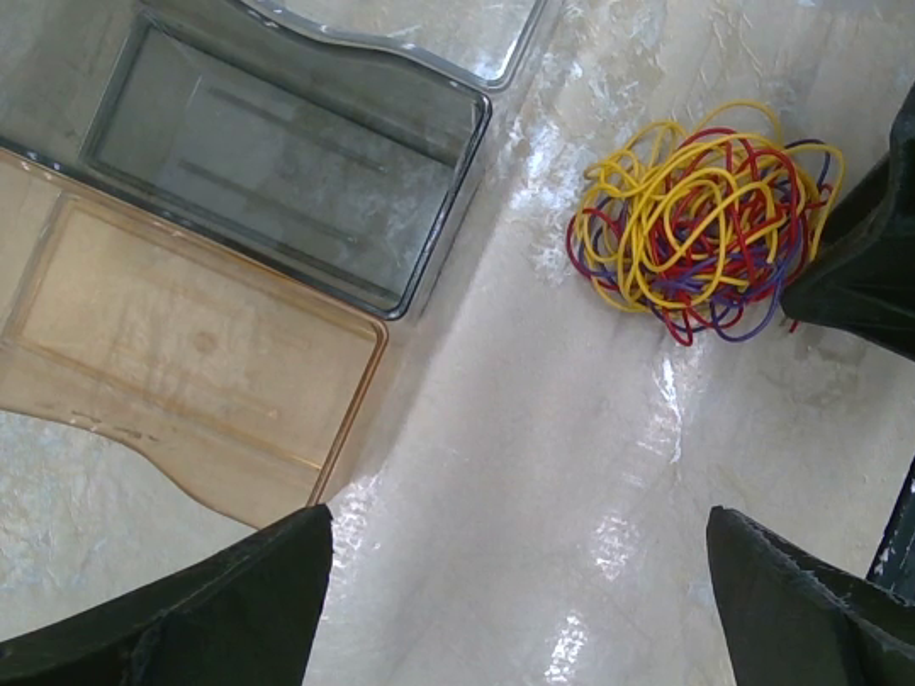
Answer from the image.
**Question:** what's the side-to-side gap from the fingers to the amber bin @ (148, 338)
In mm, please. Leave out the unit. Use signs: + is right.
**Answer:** -160

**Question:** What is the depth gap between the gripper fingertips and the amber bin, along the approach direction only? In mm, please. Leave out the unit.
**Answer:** 126

